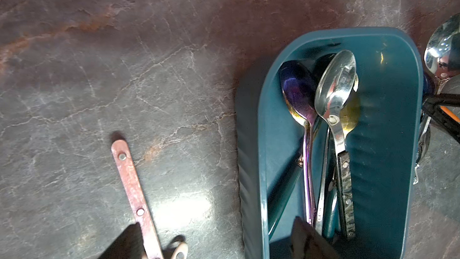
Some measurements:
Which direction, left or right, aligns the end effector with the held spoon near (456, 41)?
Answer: Right.
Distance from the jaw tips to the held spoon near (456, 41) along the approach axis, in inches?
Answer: 7.8 inches.
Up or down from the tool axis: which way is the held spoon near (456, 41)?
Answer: Up.
